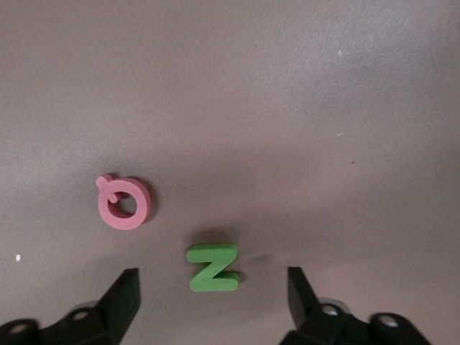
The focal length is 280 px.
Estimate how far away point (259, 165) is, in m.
0.170
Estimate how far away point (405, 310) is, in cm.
18.0
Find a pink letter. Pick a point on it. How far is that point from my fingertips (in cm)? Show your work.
Where the fingertips would meet: pixel (213, 274), depth ≈ 16.4 cm
Pink letter: pixel (111, 188), depth ≈ 17.1 cm
Forward = object depth - fingertip depth = 17.1 - 16.4 = 0.7 cm
Right of the fingertips ≈ -6.4 cm
Down from the fingertips ≈ -5.0 cm
Distance = sqrt(forward^2 + right^2 + down^2) = sqrt(0.7^2 + (-6.4)^2 + (-5.0)^2) = 8.2 cm
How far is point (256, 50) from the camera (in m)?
0.158
